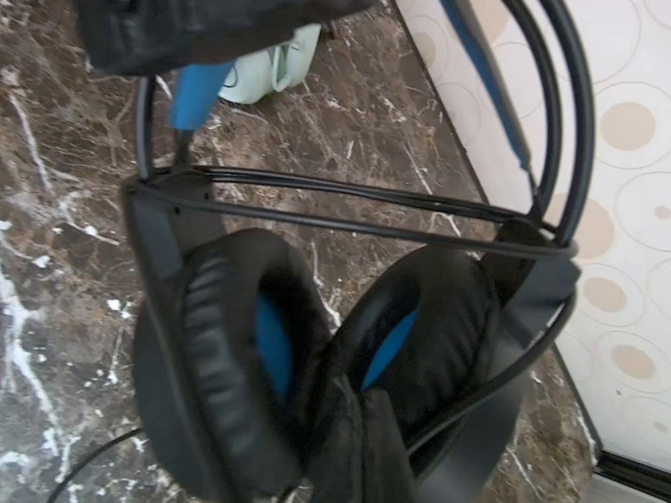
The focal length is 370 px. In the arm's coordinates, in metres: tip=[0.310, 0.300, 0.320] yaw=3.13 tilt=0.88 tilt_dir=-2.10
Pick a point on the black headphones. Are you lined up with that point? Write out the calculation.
Black headphones: pixel (232, 332)
Where the gripper would land if it went straight down: (193, 337)
Error right in the image ≈ -0.023 m (as if seen from straight overhead; perspective puts the point's pixel right of the landing spot)
Error up in the image ≈ 0.016 m
Image right, in the arm's axes = (cos(yaw), sin(yaw)) = (cos(3.13), sin(3.13)) = (-1.000, 0.012)
Image up, in the arm's axes = (-sin(yaw), cos(yaw)) = (-0.012, -1.000)
Move = error right × image right + error up × image up = -0.023 × (-1.000, 0.012) + 0.016 × (-0.012, -1.000) = (0.023, -0.016) m
Goal = tip + move = (0.310, 0.300) + (0.023, -0.016) = (0.333, 0.284) m
Distance to move = √(0.023² + (-0.016)²) = 0.028 m
Lined up (within 0.02 m)? 0.028 ≥ 0.02, so no
